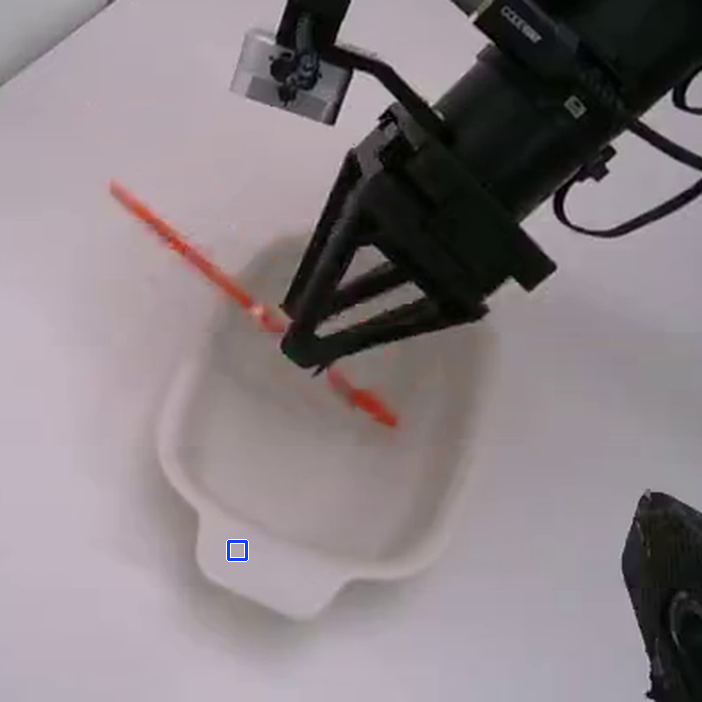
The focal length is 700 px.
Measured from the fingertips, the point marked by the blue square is 19.6 cm away.
